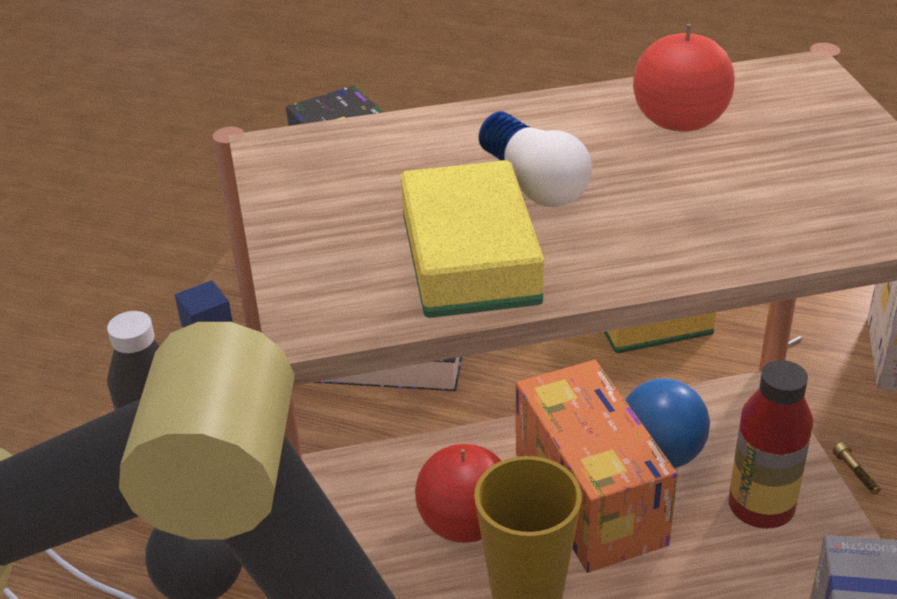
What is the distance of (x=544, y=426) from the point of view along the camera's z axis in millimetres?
873

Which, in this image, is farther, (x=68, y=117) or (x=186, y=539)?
(x=68, y=117)

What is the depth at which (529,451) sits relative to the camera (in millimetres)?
921

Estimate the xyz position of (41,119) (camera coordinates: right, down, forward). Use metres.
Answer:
(-0.977, -0.432, 3.022)

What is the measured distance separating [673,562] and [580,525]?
0.075 m

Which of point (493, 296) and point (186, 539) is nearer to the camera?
point (493, 296)

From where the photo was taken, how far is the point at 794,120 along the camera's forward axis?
2.539ft

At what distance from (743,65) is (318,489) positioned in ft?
1.441

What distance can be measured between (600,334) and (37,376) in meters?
1.499

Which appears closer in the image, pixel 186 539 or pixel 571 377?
pixel 186 539

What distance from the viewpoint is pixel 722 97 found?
738mm

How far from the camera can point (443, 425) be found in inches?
39.55

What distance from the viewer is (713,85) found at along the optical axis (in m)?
0.732

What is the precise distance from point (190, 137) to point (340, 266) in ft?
7.724

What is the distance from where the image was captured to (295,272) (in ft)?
2.197

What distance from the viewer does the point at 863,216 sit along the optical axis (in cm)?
69.2

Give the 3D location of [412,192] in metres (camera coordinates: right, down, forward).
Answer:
(-0.019, -0.057, 0.672)

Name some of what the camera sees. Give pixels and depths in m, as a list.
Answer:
- ball (190, 566): 0.833 m
